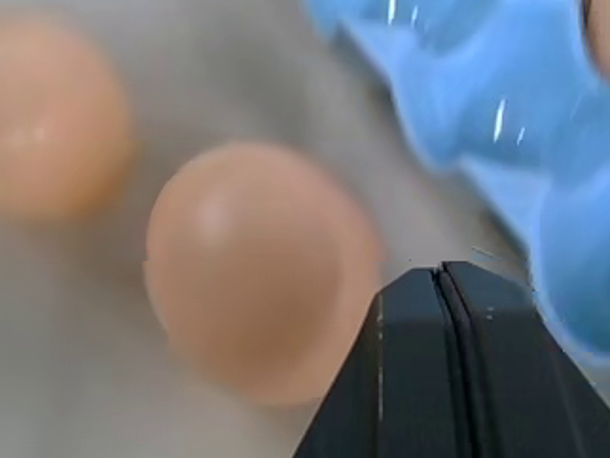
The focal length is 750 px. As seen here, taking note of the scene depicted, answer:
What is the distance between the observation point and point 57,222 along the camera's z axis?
0.167 m

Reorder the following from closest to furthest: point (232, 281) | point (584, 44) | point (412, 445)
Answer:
point (412, 445), point (232, 281), point (584, 44)

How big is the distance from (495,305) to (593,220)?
77mm

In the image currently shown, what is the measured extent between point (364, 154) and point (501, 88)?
36mm

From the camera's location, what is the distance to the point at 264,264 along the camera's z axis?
12.8 centimetres

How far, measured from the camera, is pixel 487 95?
0.549 feet

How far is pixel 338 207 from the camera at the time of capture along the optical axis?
13.5 centimetres

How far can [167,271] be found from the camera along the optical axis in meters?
0.134

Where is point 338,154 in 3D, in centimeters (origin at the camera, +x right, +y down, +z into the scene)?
(0.8, -1.8, 18.1)

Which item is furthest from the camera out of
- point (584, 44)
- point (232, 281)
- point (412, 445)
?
point (584, 44)

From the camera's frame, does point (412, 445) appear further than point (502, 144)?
No

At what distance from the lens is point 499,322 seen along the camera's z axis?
7.3 cm

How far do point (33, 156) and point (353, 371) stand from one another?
93 mm

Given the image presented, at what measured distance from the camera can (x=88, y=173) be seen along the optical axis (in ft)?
0.490

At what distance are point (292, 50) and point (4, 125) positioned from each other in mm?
83

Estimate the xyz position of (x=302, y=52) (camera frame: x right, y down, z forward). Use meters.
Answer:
(0.000, -0.048, 0.201)

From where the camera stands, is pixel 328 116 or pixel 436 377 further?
pixel 328 116

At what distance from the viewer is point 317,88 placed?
7.64 inches

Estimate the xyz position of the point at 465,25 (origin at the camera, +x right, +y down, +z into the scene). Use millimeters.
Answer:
(38, -49, 174)

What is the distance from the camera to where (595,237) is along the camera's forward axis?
0.470 feet

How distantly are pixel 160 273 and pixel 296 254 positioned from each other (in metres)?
0.025

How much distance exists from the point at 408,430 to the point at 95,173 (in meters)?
0.105

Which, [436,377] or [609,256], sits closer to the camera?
[436,377]
